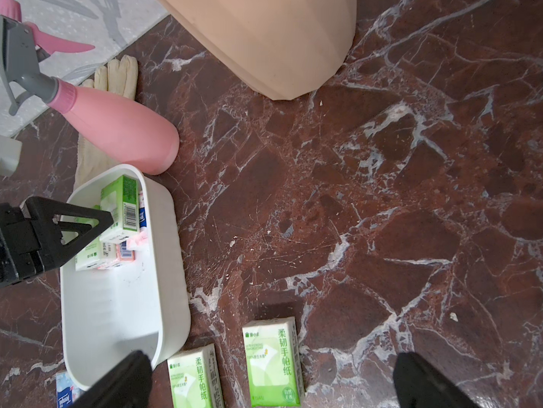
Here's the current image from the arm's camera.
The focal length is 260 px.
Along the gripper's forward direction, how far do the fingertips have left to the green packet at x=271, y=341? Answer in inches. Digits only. 4.8
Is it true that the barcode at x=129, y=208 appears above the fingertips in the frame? yes
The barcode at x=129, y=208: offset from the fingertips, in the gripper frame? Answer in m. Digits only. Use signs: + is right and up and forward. [-0.192, -0.058, 0.243]
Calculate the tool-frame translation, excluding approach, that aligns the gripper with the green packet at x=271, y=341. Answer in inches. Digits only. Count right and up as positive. [-0.1, -5.5]
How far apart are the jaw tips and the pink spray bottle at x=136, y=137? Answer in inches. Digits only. 13.0
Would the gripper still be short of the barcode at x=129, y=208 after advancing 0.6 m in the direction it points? no
